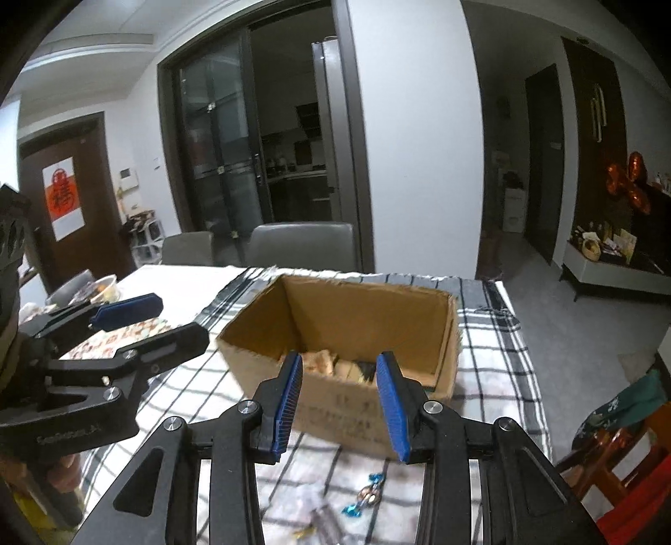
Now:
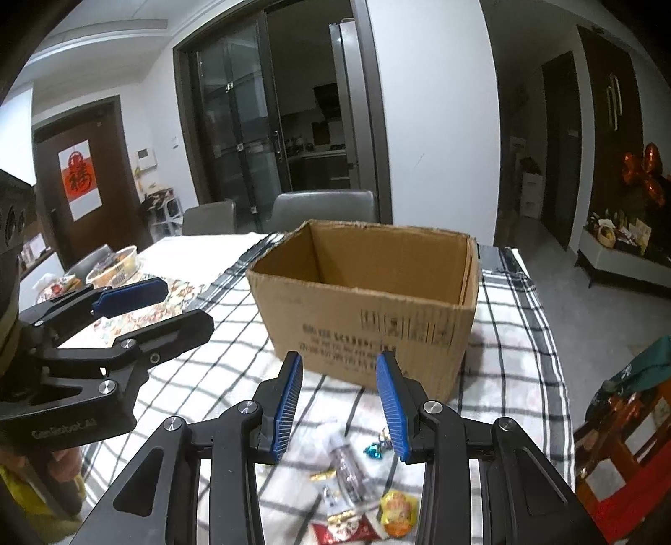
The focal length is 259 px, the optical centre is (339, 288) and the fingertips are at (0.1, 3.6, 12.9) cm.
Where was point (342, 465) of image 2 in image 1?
[322, 522]
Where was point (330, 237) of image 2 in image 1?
[304, 292]
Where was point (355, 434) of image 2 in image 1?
[334, 493]
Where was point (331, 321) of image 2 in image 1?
[304, 396]
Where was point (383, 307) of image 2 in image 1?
[355, 393]
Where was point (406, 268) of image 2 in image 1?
[383, 325]
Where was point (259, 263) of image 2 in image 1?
[229, 328]
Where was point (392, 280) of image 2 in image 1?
[369, 335]
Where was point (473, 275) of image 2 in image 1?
[452, 341]
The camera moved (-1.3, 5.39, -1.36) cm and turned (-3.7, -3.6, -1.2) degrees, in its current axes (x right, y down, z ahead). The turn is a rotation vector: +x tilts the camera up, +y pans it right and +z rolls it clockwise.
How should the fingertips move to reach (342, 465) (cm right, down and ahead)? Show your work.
Same point in image 1: (322, 522)
Lens distortion: too large to triangulate
Depth ≈ 21.0 cm
Right of the camera ≈ 0.3 cm
Down from the camera ≈ 17.2 cm
Offset = (right, down, depth) - fingertips = (0.3, 17.2, 21.0) - (0.1, 3.6, 12.9) = (0.2, 13.6, 8.1) cm
Between the fingers? no
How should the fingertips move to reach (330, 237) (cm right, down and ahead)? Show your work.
Same point in image 1: (304, 292)
Lens distortion: small
Corrected for the turn = (304, 292) rotated by (3.7, 3.6, 1.2) degrees = (321, 275)
Disparity in y = 275 - 237 = 38 px
Pixels from centre = 275 - 288 = -13 px
Depth = (focal length * move down - pixels from centre * move ahead) / disparity = (259 * 5.39 - (-13) * (-1.36)) / 38 = (1396.01 - 17.68) / 38 = 1378.33 / 38 = 36.3 cm
Right of the camera ≈ -1.3 cm
Down from the camera ≈ -7.3 cm
Offset = (right, down, depth) - fingertips = (-1.3, -7.3, 36.3) - (0.1, 3.6, 12.9) = (-1.4, -10.9, 23.4) cm
Between the fingers? no
